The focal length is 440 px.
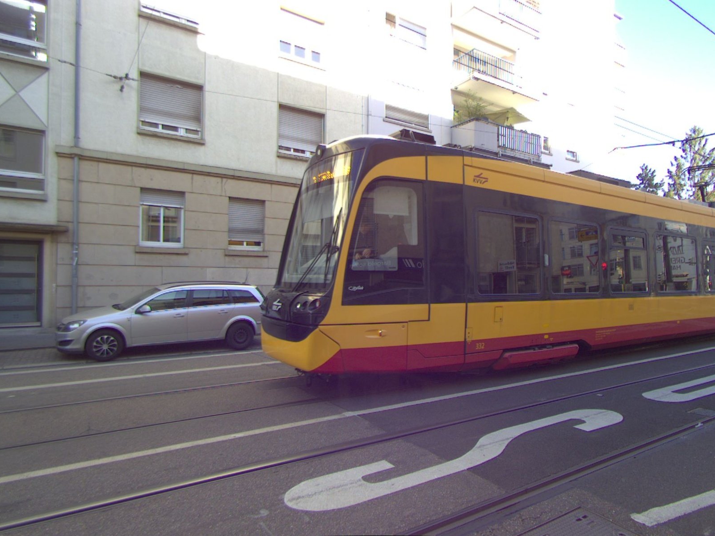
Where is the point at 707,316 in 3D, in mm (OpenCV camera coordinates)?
(8620, 1163, 10385)

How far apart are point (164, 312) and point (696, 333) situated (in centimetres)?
1331

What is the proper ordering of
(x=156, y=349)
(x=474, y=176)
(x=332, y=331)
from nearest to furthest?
(x=332, y=331) < (x=474, y=176) < (x=156, y=349)

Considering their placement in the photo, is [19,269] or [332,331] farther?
[19,269]

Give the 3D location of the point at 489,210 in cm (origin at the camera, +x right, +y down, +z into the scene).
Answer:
(194, -81, 639)

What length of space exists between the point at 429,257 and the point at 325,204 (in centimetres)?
230

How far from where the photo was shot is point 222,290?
10451mm

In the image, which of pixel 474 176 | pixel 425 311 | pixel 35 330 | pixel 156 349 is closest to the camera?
pixel 425 311

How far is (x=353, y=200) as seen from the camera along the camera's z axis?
21.0 ft

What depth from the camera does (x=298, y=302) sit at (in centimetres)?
617

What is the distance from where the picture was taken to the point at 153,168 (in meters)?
13.1

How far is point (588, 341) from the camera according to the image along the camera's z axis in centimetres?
839

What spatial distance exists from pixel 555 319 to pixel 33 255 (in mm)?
12851

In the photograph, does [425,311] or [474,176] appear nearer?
[425,311]

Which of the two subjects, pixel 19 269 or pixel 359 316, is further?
pixel 19 269

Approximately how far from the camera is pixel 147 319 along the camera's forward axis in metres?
9.45

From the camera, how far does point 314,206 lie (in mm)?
7352

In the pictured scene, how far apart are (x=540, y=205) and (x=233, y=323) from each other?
710cm

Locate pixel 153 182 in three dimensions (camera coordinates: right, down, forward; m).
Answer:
(-5.89, -2.36, 13.11)

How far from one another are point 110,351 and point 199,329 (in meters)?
1.74

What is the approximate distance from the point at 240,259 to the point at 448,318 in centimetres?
984

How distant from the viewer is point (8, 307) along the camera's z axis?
11.9 meters

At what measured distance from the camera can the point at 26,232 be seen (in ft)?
38.2
